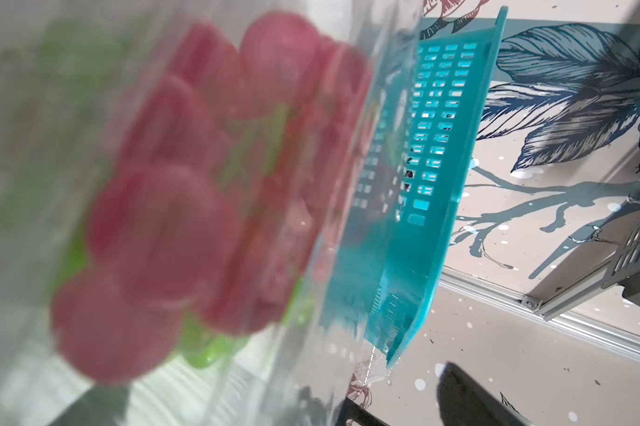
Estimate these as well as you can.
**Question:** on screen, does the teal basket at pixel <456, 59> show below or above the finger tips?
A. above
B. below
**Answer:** A

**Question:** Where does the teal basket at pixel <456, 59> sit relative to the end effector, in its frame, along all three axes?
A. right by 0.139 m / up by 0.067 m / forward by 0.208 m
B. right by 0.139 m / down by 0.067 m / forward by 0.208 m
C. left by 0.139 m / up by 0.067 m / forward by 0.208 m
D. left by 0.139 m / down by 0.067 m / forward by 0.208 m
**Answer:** A

